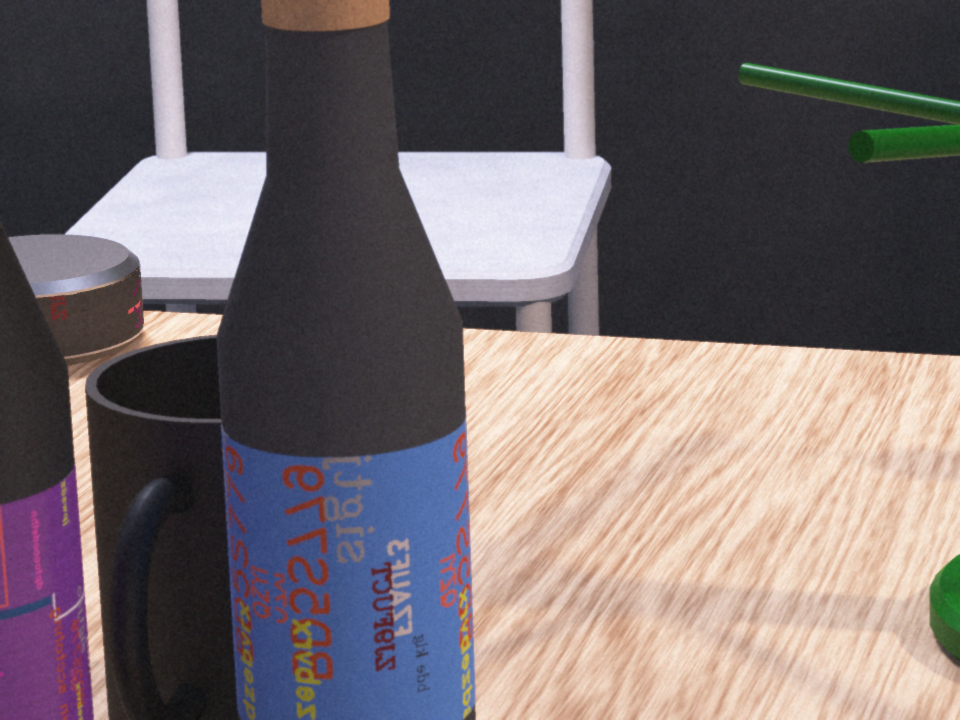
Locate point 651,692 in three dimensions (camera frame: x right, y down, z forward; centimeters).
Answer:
(4.9, 9.5, 86.1)

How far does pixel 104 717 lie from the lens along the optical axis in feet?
2.807

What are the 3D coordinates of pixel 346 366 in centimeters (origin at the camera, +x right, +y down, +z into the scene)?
(-3.1, 0.2, 70.4)

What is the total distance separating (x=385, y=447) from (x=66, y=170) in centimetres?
288.8

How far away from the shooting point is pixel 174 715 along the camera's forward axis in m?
0.782

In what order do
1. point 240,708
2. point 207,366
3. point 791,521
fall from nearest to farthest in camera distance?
point 240,708 → point 207,366 → point 791,521

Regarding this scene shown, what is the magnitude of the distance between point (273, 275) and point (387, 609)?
0.085 meters

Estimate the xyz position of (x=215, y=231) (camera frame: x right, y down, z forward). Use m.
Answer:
(-0.221, -0.107, 2.513)

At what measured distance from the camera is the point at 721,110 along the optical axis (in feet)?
11.247

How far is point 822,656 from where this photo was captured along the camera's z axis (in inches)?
34.75

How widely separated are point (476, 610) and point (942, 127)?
240 millimetres

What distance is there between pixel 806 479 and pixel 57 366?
398mm

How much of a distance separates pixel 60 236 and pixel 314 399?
1.834 ft

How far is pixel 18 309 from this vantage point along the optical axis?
0.688 metres

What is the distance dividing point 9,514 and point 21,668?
0.038 meters

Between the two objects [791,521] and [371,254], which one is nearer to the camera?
[371,254]

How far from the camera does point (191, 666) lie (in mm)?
797

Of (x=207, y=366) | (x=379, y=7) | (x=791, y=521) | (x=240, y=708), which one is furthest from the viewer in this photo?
(x=791, y=521)

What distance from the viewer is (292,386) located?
707 millimetres

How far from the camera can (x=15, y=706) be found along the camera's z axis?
69.9cm

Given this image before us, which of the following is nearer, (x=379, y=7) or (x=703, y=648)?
(x=379, y=7)

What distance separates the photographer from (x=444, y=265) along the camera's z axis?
238.6 cm
